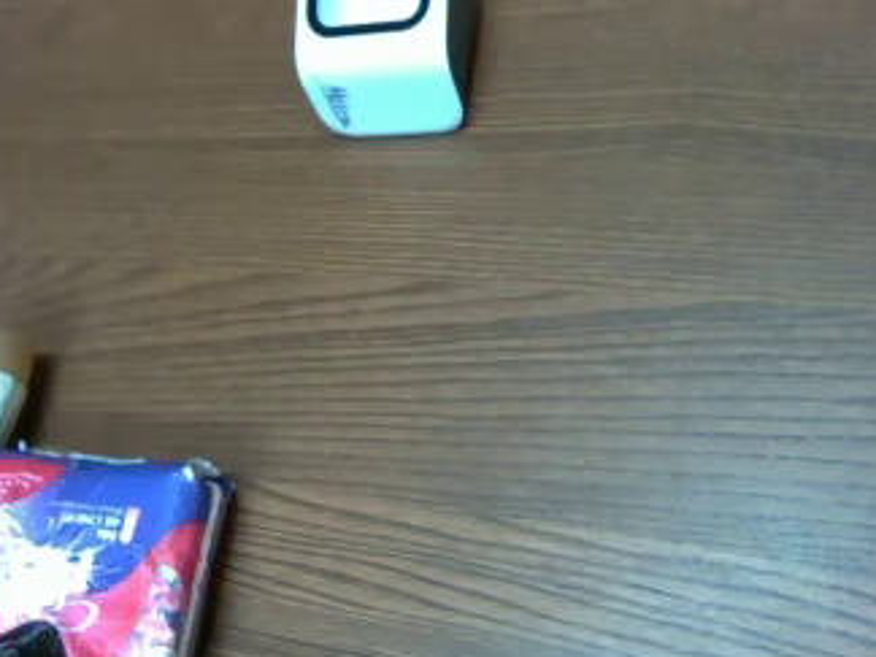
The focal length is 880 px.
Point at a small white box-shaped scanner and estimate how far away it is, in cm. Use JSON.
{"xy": [385, 22], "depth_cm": 46.6}
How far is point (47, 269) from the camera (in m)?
0.557
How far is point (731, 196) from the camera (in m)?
0.446
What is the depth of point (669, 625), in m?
0.380
